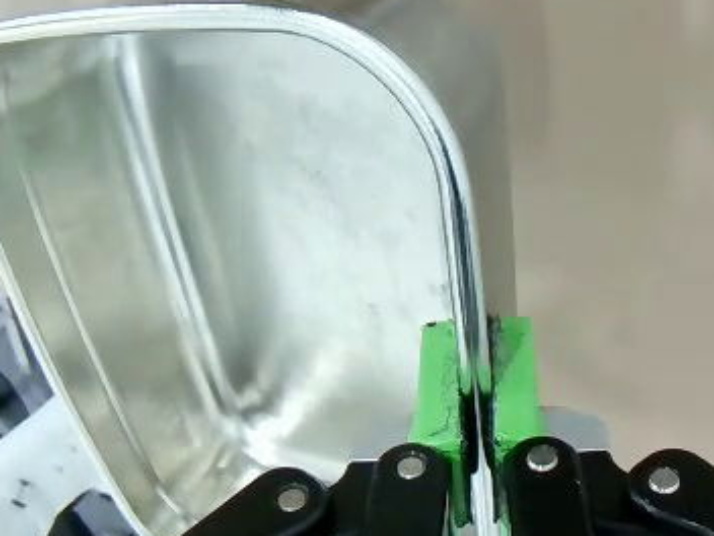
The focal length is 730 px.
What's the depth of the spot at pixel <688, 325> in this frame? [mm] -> 371 mm
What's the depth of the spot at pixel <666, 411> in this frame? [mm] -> 403 mm
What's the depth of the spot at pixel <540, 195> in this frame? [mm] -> 381 mm
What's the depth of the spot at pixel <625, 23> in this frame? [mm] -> 317 mm
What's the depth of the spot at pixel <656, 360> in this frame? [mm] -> 392 mm
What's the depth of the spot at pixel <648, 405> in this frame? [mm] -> 407 mm
